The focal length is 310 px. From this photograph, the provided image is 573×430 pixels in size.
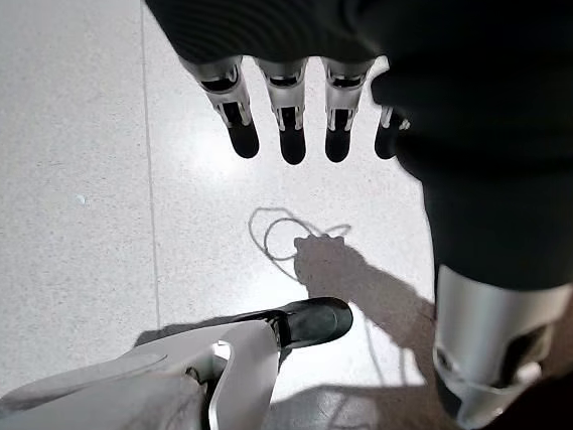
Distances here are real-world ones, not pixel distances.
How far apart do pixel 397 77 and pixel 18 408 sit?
0.205 metres

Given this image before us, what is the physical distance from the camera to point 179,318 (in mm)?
483

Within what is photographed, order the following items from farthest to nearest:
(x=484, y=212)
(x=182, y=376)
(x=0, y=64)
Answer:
(x=0, y=64) > (x=182, y=376) > (x=484, y=212)

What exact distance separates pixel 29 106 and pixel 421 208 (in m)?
0.708

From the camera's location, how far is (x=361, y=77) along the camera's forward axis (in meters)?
0.140

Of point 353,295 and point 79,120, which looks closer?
point 353,295

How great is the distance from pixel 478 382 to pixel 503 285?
0.119 ft

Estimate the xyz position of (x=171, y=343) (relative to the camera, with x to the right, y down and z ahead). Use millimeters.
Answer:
(-93, 105, 252)

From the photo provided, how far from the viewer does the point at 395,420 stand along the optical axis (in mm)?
438

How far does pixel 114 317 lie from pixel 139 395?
1.346 feet

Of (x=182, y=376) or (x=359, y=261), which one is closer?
(x=182, y=376)

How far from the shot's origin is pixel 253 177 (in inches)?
21.54

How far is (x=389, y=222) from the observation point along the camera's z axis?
0.519 m

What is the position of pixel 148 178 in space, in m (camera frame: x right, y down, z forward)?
(-0.231, -0.059, 0.550)

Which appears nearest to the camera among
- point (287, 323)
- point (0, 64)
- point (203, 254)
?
point (287, 323)

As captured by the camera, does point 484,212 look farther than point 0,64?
No

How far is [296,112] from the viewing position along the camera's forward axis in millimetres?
174

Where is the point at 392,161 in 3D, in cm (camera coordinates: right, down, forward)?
(18.3, -9.1, 54.8)

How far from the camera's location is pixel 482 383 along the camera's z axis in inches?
3.22

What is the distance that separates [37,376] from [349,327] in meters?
0.472

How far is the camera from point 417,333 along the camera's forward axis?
47.2 centimetres

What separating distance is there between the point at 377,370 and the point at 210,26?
497mm

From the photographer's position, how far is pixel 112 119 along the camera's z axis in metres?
0.585
